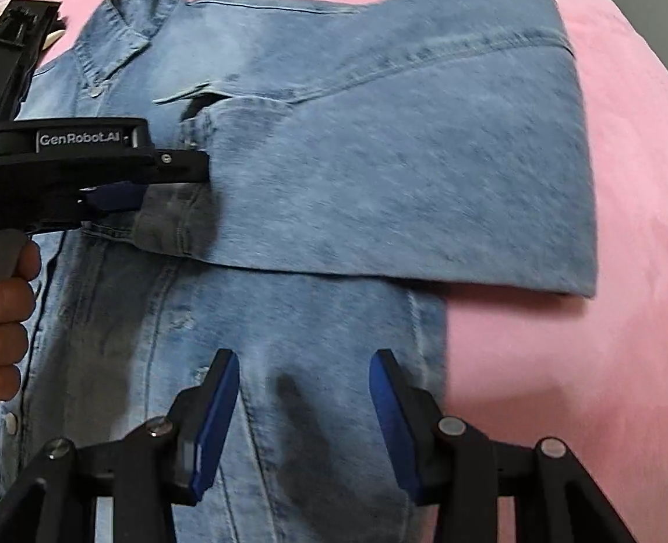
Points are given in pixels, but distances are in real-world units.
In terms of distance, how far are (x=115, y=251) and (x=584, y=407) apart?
289 millimetres

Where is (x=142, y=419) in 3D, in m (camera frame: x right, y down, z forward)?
(-0.101, 0.080, 0.160)

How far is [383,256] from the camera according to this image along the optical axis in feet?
0.508

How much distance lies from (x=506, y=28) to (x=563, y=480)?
0.648 ft

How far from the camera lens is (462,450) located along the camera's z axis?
2.76 inches

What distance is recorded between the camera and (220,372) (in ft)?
0.339

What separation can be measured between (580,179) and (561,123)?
2.7cm

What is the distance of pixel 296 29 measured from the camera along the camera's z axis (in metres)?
0.237

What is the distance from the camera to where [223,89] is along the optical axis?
8.85 inches

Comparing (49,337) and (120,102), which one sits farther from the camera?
(120,102)

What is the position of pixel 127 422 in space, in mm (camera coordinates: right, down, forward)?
(-113, 85, 161)

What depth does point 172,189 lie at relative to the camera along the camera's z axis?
0.202 metres

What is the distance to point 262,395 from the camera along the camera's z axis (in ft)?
0.507

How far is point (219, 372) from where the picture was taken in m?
0.103

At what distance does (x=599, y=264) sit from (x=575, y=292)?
5.5 cm

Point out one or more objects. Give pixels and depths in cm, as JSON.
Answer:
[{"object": "soft pink plush blanket", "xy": [594, 388], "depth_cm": 13.8}, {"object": "faded blue denim jacket", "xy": [303, 330], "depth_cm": 16.0}]

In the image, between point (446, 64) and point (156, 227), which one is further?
point (156, 227)

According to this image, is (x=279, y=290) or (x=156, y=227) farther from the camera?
(x=156, y=227)
